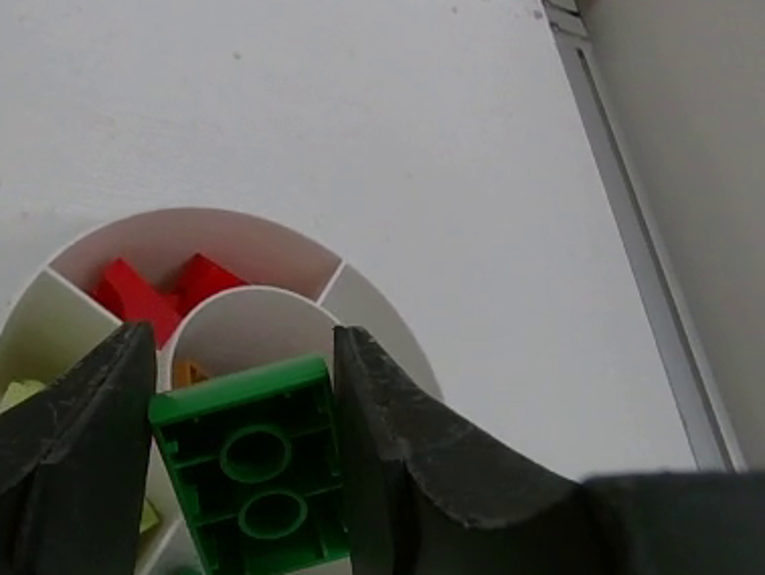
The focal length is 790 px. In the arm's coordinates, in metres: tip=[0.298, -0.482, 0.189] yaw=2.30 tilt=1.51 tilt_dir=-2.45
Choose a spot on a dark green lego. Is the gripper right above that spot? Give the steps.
Dark green lego: pixel (249, 472)
Spot straight below the gripper: (51, 557)
Error right in the image ≈ 0.005 m
Error up in the image ≈ -0.022 m, ignoring height (the point only appears above the landing spot because of the viewpoint)
Image right, in the arm's axes = (cos(yaw), sin(yaw)) = (cos(2.30), sin(2.30)) = (-0.666, 0.746)
Image up, in the arm's axes = (-sin(yaw), cos(yaw)) = (-0.746, -0.666)
Move = error right × image right + error up × image up = 0.005 × (-0.666, 0.746) + (-0.022) × (-0.746, -0.666) = (0.013, 0.018) m
Goal = tip + move = (0.298, -0.482) + (0.013, 0.018) = (0.311, -0.464) m
Distance to move = √(0.013² + 0.018²) = 0.022 m
Lined up (within 0.02 m)? 0.022 ≥ 0.02, so no
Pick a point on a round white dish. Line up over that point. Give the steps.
Round white dish: pixel (207, 217)
Spot straight below the gripper: (51, 557)
Error right in the image ≈ 0.019 m
Error up in the image ≈ 0.090 m
Image right, in the arm's axes = (cos(yaw), sin(yaw)) = (cos(2.30), sin(2.30)) = (-0.666, 0.746)
Image up, in the arm's axes = (-sin(yaw), cos(yaw)) = (-0.746, -0.666)
Move = error right × image right + error up × image up = 0.019 × (-0.666, 0.746) + 0.090 × (-0.746, -0.666) = (-0.080, -0.046) m
Goal = tip + move = (0.298, -0.482) + (-0.080, -0.046) = (0.218, -0.528) m
Distance to move = √((-0.080)² + (-0.046)²) = 0.092 m
Lined up to begin with (within 0.02 m)? 0.092 ≥ 0.02, so no
